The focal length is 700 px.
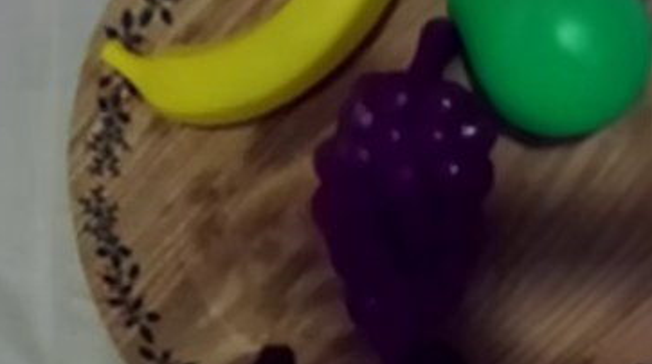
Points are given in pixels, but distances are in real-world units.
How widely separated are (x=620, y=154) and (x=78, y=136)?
255 mm

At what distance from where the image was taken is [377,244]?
0.836ft

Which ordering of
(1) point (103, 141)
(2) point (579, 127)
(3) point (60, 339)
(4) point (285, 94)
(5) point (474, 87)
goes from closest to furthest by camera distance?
(2) point (579, 127), (5) point (474, 87), (4) point (285, 94), (1) point (103, 141), (3) point (60, 339)

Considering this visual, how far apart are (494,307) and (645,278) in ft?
0.22

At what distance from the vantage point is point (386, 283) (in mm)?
259

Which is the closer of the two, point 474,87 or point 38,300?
point 474,87

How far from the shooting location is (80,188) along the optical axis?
33.8cm

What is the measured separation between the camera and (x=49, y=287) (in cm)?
36.5

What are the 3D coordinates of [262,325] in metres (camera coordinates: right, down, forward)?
(-0.031, 0.068, 0.328)

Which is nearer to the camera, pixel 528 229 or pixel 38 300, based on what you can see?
pixel 528 229

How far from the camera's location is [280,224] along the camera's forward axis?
32.1cm

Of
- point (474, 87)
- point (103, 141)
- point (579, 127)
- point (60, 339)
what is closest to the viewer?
point (579, 127)

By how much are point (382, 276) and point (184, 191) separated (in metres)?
0.12

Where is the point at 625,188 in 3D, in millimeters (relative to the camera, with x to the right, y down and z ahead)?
(126, 2, 274)

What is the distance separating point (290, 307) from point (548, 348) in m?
0.12

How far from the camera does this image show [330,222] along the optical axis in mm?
263

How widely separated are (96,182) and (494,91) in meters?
0.20

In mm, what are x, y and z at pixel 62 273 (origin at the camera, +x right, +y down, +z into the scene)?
(-145, 49, 361)

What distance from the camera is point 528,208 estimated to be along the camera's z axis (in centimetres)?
28.9

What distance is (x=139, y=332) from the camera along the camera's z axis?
340 mm

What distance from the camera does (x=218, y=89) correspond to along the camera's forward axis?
11.18 inches

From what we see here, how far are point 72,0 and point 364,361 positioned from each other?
0.24 meters

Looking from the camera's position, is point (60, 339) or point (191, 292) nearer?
point (191, 292)
